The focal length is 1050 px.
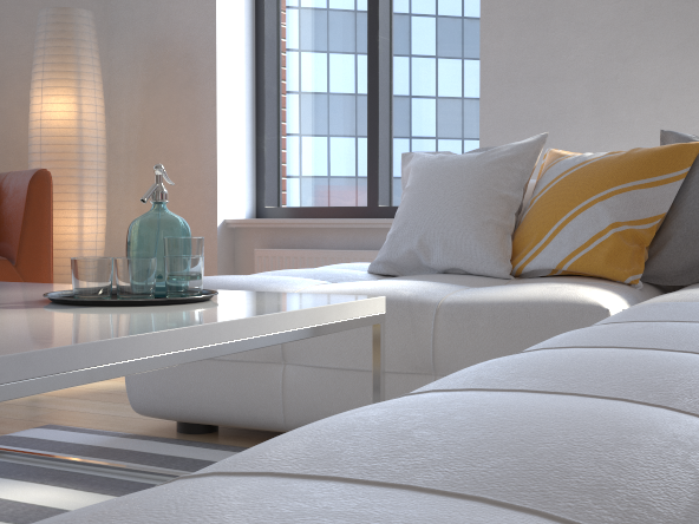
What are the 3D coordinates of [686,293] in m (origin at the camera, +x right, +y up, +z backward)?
(0.75, -0.07, -2.34)

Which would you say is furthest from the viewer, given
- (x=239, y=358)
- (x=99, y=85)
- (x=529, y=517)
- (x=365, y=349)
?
(x=99, y=85)

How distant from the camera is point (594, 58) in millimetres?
4100

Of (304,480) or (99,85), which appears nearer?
(304,480)

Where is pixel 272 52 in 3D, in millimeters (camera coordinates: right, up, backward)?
(-388, 1051, -5236)

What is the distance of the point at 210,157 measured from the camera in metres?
4.93

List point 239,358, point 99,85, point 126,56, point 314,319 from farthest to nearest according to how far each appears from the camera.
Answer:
point 126,56 → point 99,85 → point 239,358 → point 314,319

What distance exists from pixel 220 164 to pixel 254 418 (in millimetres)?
2422

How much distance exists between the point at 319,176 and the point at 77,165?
3.94ft

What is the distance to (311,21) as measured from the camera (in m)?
5.19

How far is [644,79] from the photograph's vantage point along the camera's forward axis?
158 inches

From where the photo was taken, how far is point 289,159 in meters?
5.28

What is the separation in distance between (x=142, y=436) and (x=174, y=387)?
168 millimetres

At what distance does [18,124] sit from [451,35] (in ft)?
7.00

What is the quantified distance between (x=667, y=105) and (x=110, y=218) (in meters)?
2.73

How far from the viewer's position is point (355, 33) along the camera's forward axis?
16.7 ft

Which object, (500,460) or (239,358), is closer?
(500,460)

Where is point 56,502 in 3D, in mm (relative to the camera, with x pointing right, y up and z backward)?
(-609, -498, -2167)

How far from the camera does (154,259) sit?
1.90 meters

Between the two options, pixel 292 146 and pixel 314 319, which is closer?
pixel 314 319

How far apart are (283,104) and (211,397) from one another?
2.78 m

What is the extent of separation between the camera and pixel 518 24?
4.23 meters

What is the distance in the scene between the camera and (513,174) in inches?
124
